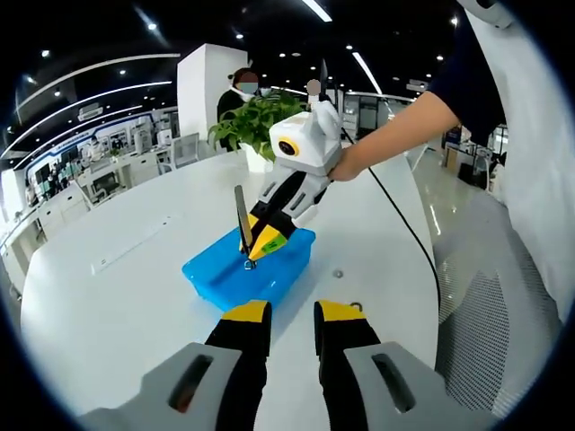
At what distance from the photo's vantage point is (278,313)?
218mm

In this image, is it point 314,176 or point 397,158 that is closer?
point 314,176

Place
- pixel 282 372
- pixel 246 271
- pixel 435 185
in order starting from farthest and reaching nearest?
1. pixel 435 185
2. pixel 246 271
3. pixel 282 372

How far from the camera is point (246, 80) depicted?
1361 millimetres

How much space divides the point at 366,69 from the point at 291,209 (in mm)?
5347

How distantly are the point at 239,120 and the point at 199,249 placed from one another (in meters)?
0.502

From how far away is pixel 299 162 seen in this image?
0.217 m

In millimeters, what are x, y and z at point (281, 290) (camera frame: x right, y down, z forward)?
(-12, 96, 231)

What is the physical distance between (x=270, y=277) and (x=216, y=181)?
528mm

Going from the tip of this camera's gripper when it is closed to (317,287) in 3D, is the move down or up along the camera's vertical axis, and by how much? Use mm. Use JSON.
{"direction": "down", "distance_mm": 44}

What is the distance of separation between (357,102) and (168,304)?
20.502 ft

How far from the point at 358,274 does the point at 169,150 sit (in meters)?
2.805

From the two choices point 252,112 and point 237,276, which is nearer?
point 237,276

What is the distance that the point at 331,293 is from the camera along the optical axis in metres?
0.246

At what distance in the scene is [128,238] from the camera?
0.348 metres

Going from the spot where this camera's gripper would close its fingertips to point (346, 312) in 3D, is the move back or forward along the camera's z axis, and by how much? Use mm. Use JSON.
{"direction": "back", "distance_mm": 23}

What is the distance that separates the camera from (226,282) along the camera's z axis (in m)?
0.259

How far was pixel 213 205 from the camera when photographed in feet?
1.628

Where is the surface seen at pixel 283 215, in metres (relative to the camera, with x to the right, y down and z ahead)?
(-0.009, 0.000, 0.218)

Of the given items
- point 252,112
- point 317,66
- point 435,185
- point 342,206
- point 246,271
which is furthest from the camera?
point 317,66

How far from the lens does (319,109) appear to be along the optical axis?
18.0 centimetres

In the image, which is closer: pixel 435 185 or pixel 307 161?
pixel 307 161

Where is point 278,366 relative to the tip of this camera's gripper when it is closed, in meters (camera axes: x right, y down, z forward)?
(-0.018, 0.101, 0.039)

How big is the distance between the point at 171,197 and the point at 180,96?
11.651 ft

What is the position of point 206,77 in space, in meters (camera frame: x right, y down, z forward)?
(-1.411, -2.301, 2.286)

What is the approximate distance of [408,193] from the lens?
21.97 inches

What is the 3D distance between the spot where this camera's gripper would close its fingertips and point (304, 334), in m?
0.111
